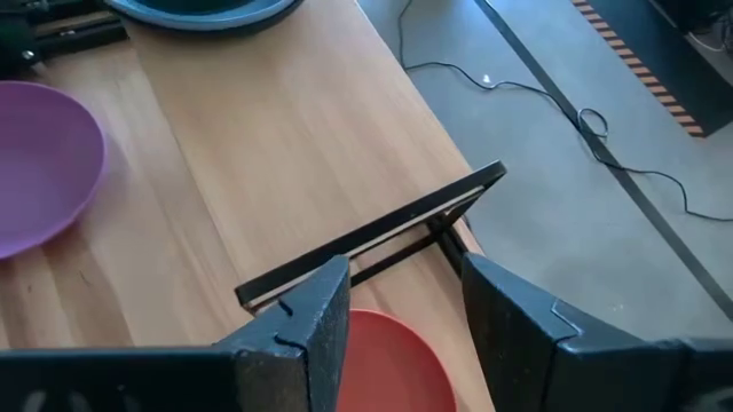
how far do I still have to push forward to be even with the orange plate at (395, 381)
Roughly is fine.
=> Something like 185 millimetres.
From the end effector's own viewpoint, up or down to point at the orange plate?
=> Down in the wrist-cam view.
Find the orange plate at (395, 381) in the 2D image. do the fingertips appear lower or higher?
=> In the 2D image, the fingertips appear higher than the orange plate at (395, 381).
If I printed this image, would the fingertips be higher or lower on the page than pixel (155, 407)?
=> The fingertips are higher in the image.
